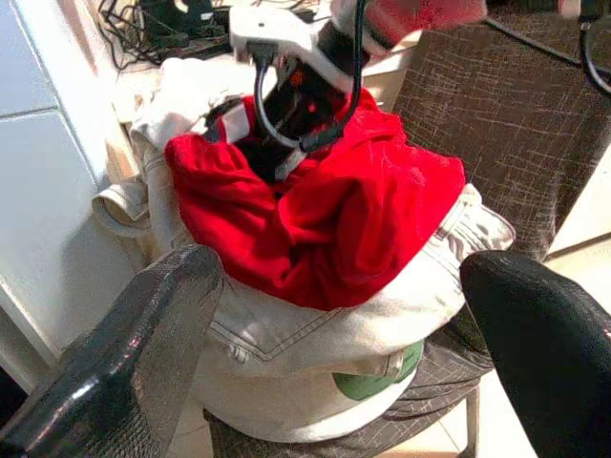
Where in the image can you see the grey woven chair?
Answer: (496,95)
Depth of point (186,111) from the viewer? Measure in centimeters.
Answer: 37.4 cm
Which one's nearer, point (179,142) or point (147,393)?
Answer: Point (147,393)
